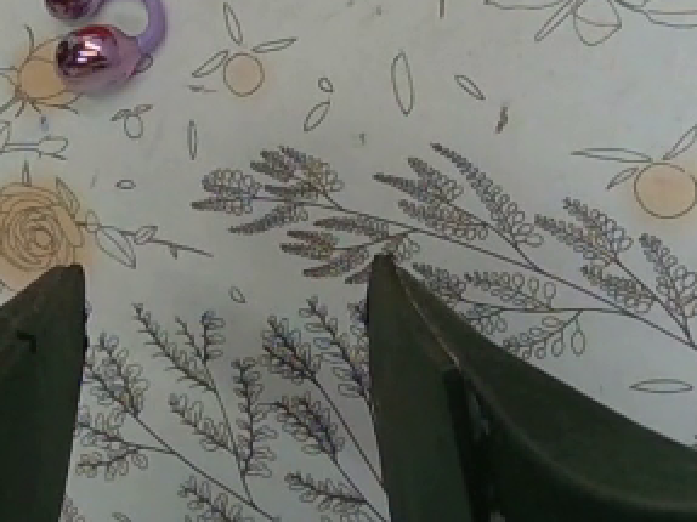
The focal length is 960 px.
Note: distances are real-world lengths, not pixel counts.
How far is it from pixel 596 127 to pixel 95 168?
10.9 centimetres

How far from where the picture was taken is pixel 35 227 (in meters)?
0.22

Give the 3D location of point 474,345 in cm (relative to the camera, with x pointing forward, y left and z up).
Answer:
(11.2, -1.4, -0.9)

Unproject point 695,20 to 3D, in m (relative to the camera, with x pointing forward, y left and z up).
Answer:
(0.189, -0.067, 0.047)

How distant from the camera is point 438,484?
0.10 m

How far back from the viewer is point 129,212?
0.704 feet

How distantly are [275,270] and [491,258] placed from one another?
0.05 m

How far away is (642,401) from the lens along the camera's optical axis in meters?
0.20

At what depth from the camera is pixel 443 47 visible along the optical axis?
198 mm

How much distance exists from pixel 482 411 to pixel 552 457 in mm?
14

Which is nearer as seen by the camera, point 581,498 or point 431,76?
point 581,498

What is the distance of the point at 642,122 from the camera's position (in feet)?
0.63

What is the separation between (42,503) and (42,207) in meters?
0.12

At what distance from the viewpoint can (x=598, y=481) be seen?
7.1cm

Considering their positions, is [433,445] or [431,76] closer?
[433,445]

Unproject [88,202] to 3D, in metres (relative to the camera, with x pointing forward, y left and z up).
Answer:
(0.216, 0.060, 0.013)

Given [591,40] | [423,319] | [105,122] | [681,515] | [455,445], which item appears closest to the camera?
[681,515]

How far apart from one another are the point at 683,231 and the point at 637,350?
0.99 inches

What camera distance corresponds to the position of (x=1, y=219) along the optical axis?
22.1cm

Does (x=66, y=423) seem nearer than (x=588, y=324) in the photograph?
Yes

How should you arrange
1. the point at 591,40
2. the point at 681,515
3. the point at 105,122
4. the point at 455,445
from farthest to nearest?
the point at 105,122 > the point at 591,40 > the point at 455,445 > the point at 681,515

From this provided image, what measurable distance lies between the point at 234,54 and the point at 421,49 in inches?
1.60

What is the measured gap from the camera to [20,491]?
4.07 inches
